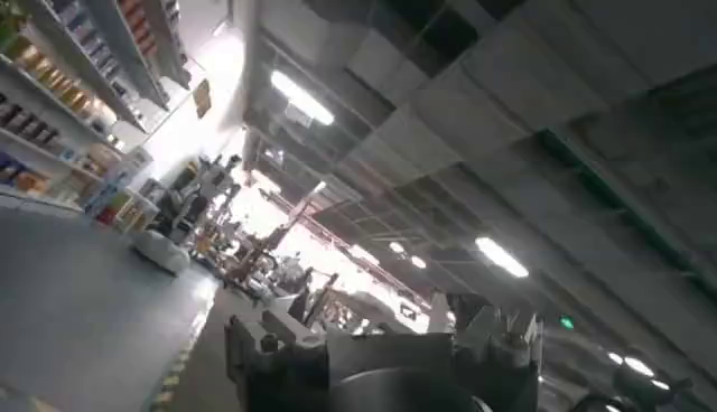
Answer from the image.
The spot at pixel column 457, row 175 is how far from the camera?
5.82 meters
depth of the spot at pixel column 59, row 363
1.26 meters
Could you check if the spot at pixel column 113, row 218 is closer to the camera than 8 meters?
yes
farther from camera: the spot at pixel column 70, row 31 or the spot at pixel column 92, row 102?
the spot at pixel column 92, row 102
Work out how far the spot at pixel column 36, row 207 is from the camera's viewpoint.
3.36 meters
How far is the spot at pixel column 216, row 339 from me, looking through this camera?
3.09 meters
